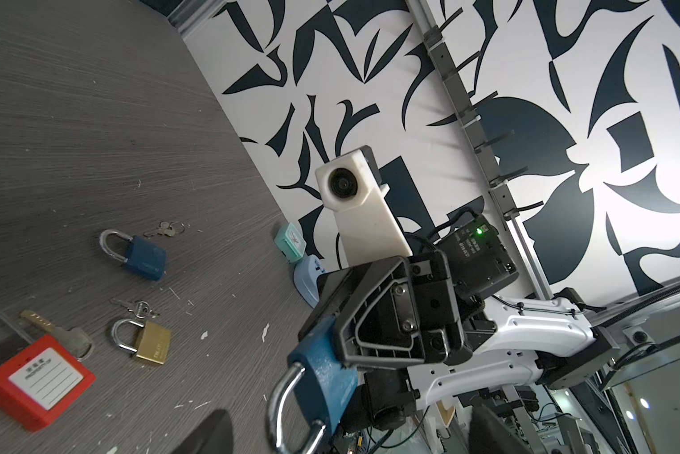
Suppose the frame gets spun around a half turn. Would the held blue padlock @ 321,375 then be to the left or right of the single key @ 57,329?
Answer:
left
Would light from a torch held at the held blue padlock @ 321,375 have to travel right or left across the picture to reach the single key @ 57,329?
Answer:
left
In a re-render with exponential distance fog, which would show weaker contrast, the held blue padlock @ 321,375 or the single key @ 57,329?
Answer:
the single key
